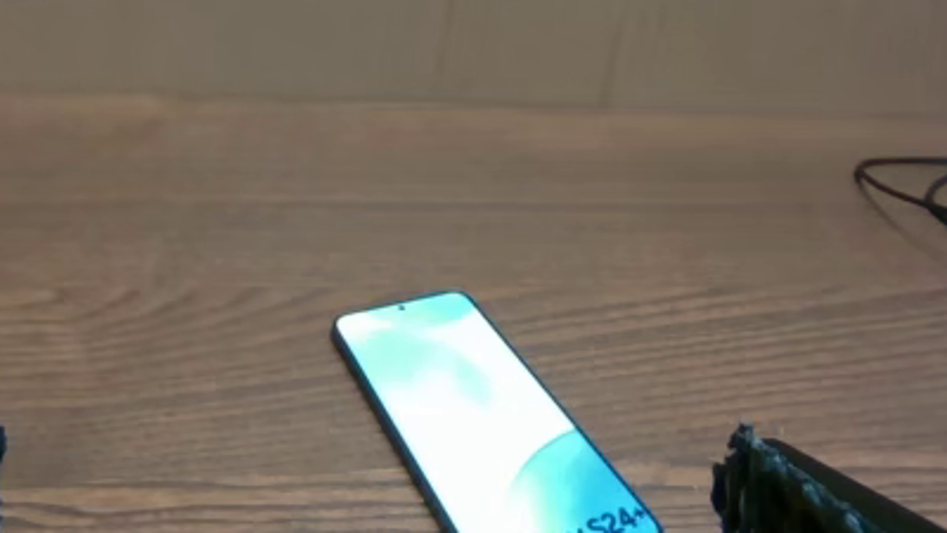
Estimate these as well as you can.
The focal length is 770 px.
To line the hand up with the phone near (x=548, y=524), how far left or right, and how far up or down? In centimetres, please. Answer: 6.6 cm to the right, 15.7 cm down
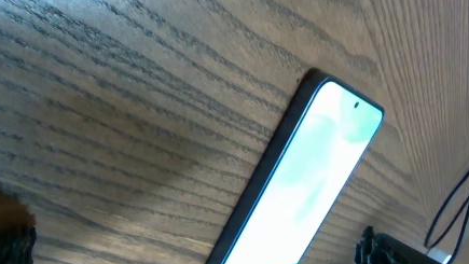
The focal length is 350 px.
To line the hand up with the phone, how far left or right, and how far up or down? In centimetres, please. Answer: 5.9 cm to the right, 0.5 cm up
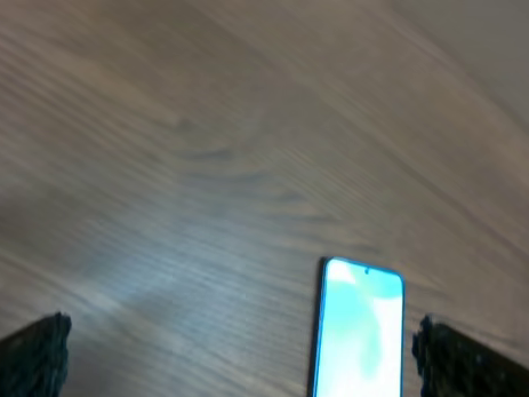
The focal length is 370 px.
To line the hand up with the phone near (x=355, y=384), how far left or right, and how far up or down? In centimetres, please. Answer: 7.5 cm to the right, 14.6 cm down
